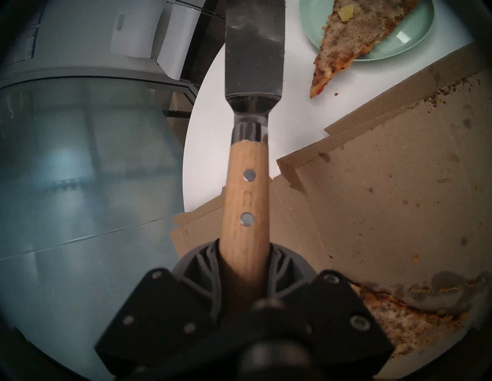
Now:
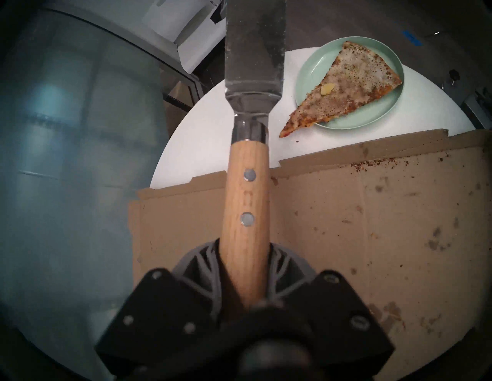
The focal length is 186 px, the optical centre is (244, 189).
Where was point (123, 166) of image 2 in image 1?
[154, 197]
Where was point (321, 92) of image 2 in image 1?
[342, 19]
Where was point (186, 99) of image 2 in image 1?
[186, 106]
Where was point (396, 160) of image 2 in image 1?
[469, 80]
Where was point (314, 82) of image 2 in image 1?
[324, 13]
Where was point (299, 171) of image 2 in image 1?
[357, 132]
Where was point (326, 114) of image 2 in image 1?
[363, 42]
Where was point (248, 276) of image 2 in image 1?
moved
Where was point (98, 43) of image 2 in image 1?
[79, 92]
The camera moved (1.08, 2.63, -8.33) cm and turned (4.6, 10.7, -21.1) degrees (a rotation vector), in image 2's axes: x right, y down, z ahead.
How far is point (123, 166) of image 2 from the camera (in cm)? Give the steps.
Match in image 1: (154, 197)
Lens distortion: too large to triangulate
Depth by eye ≈ 82.2 cm
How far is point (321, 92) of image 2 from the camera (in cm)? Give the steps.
Match in image 1: (342, 19)
Lens distortion: too large to triangulate
Depth by eye ≈ 30.0 cm
